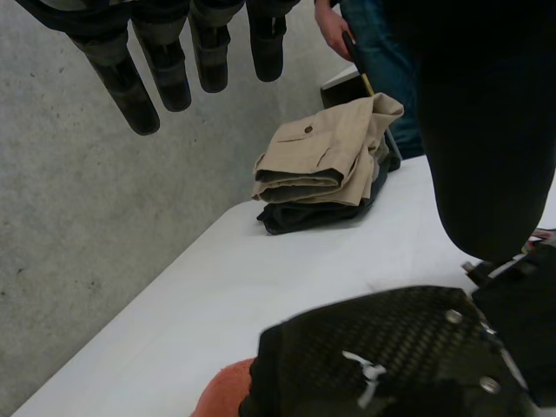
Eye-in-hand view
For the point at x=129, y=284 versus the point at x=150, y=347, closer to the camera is the point at x=150, y=347.
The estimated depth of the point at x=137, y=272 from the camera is 71cm.
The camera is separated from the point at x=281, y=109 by 133cm.
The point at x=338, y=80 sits 164cm from the camera.
